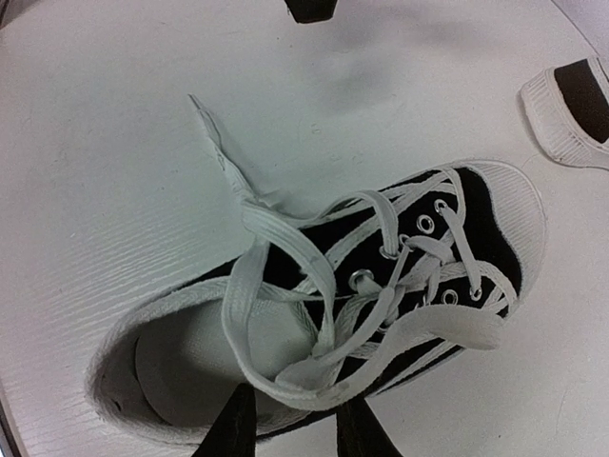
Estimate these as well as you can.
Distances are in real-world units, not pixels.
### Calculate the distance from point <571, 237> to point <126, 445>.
About 33.5 cm.

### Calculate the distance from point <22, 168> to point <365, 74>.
About 27.1 cm.

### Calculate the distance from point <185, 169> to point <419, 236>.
About 14.0 cm.

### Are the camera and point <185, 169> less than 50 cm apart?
Yes.

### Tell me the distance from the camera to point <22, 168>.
About 18.9 cm.

